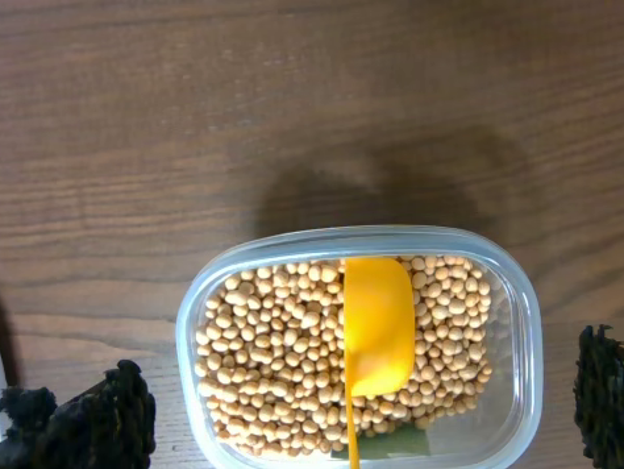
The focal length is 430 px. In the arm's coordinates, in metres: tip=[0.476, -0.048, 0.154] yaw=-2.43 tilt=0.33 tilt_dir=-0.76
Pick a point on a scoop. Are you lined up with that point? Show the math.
Scoop: at (379, 335)
Where the gripper would land: (356, 289)
Error right in the image ≈ 0.011 m
Error up in the image ≈ -0.021 m
Image right, in the arm's axes = (cos(yaw), sin(yaw)) = (cos(-2.43), sin(-2.43)) = (-0.757, -0.653)
Image up, in the arm's axes = (-sin(yaw), cos(yaw)) = (0.653, -0.757)
Move = error right · image right + error up · image up = 0.011 · (-0.757, -0.653) + (-0.021) · (0.653, -0.757) = (-0.022, 0.009) m
Goal = tip + move = (0.476, -0.048) + (-0.022, 0.009) = (0.454, -0.039) m
Distance to move = √((-0.022)² + 0.009²) = 0.024 m
Lined up (within 0.02 m)? 0.024 ≥ 0.02, so no
